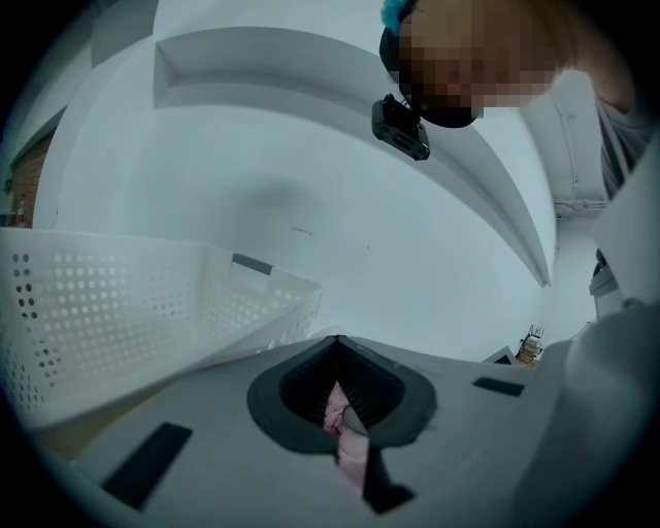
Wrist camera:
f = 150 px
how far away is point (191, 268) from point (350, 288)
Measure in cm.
Roughly 35.4 cm in a straight line.

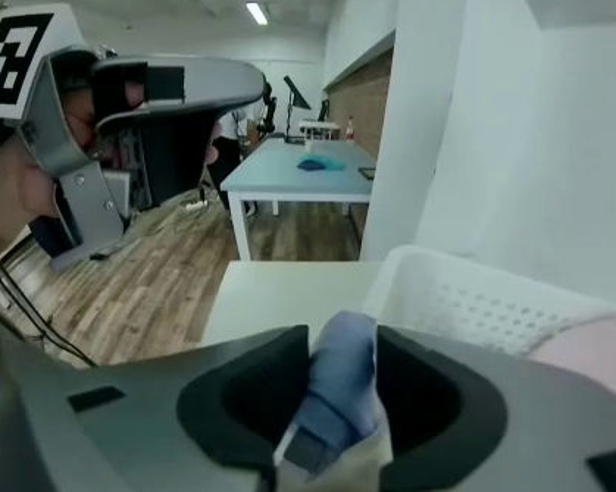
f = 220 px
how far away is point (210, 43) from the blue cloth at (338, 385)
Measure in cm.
Roughly 607.7 cm in a straight line.

